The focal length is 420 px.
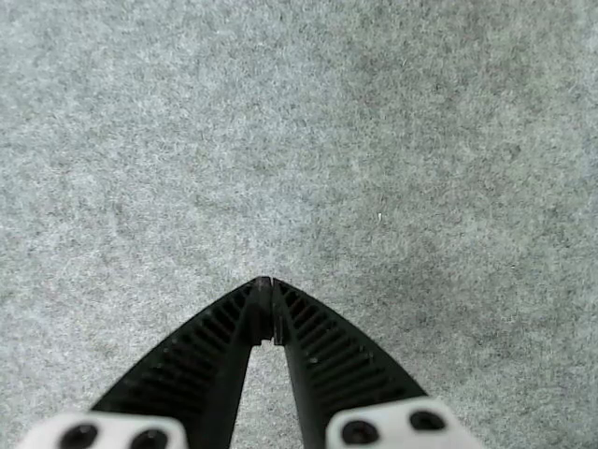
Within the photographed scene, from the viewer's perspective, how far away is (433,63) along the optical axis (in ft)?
0.663

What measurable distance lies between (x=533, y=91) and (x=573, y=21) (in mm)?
36

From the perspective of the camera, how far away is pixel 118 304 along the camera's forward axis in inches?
9.03

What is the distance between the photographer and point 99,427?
0.235 feet

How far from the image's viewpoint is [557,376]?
9.63 inches

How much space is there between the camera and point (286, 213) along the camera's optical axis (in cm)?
21.9

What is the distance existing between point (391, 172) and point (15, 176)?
18.8 cm

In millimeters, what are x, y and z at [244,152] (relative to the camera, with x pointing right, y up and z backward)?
(-21, 33, -210)

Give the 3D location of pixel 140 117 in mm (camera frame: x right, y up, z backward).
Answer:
(-71, 49, -205)

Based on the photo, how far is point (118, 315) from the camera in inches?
9.10

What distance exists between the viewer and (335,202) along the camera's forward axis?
21.8cm

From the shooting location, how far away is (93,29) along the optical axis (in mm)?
195

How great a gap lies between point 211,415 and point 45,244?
178 millimetres

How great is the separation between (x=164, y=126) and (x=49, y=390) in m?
0.165

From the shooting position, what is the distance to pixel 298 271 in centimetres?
22.6

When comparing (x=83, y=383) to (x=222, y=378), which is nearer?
(x=222, y=378)

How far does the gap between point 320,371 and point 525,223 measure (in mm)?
178

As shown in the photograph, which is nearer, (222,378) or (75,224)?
(222,378)

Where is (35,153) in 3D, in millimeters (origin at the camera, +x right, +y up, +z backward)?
(-123, 32, -209)

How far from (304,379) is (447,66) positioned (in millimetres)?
171
